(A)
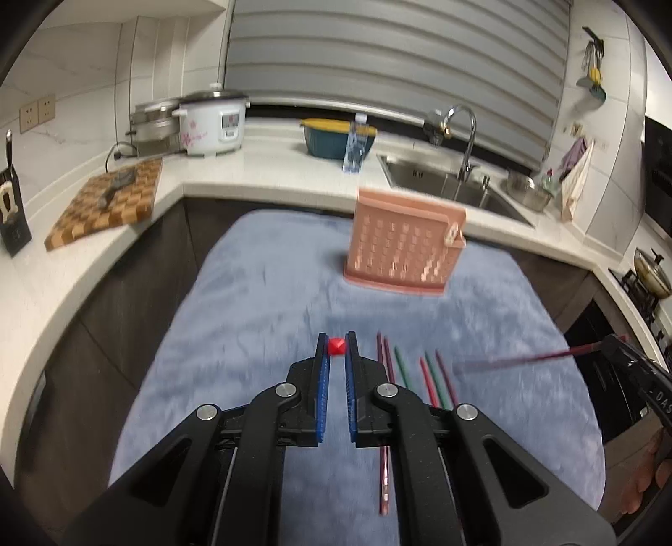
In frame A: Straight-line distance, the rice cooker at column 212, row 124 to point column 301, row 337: 729 mm.
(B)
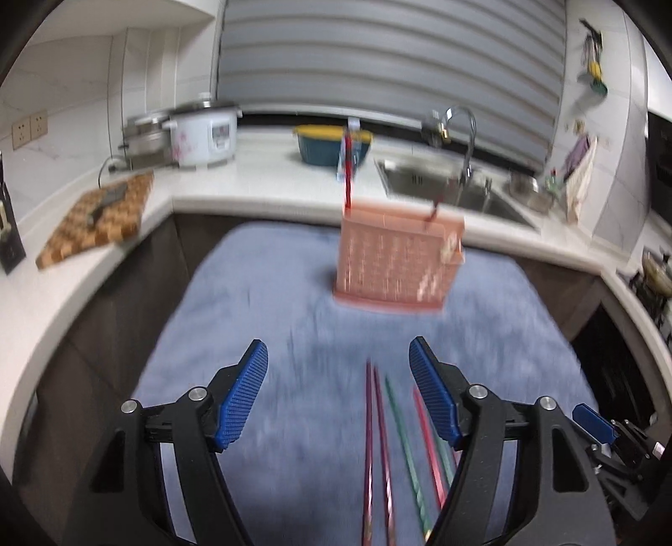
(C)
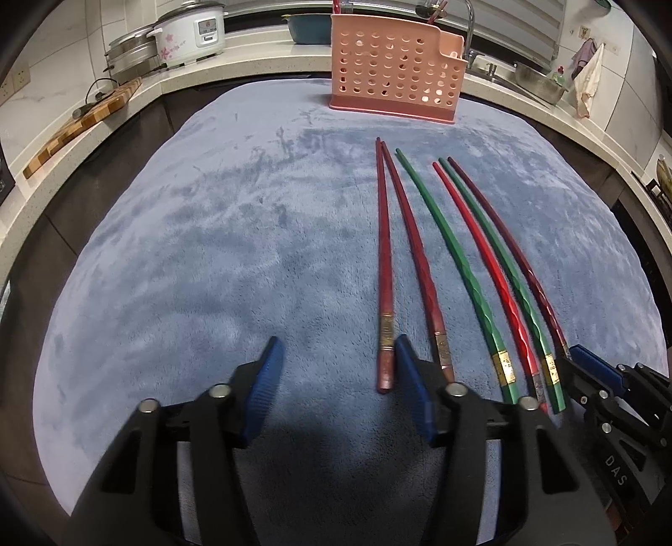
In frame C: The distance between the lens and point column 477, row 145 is 258 mm.
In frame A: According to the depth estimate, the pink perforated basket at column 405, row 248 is 379 mm from the camera.
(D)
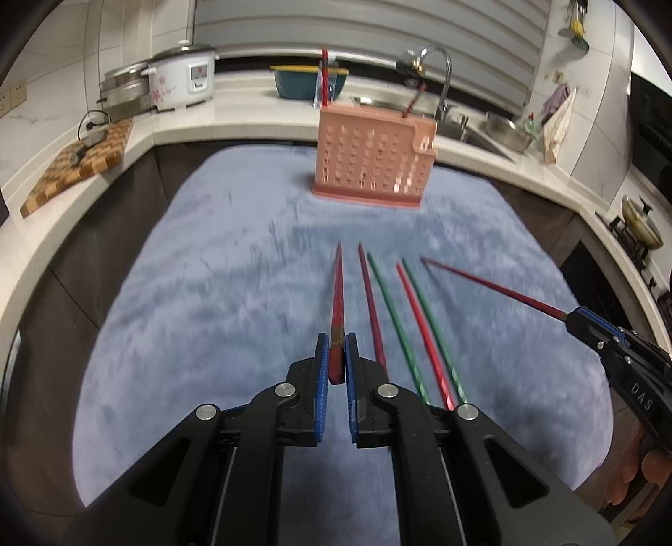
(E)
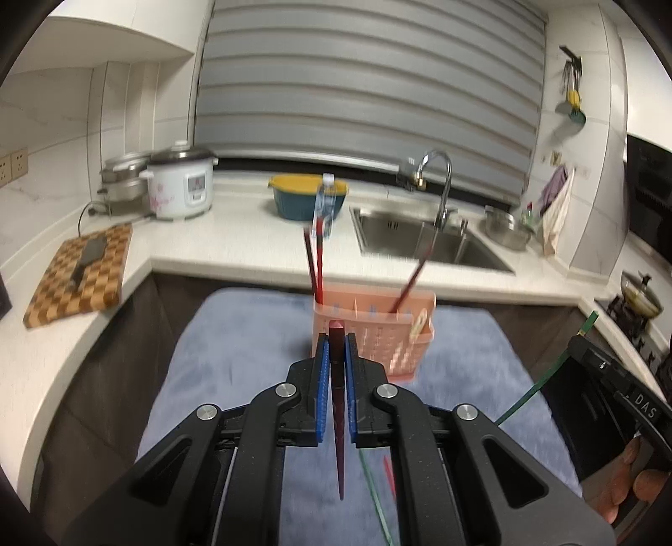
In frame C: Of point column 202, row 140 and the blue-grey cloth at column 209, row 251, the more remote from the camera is point column 202, row 140.
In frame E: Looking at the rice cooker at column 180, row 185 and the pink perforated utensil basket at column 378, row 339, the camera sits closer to the pink perforated utensil basket.
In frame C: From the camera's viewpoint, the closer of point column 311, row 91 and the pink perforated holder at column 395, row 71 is the pink perforated holder at column 395, row 71.
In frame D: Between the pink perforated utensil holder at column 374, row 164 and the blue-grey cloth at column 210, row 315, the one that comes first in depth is the blue-grey cloth.
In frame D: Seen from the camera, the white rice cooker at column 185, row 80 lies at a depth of 532 mm.
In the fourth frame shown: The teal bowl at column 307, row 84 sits 649 mm from the camera.
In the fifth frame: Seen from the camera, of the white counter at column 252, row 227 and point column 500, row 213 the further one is point column 500, row 213.
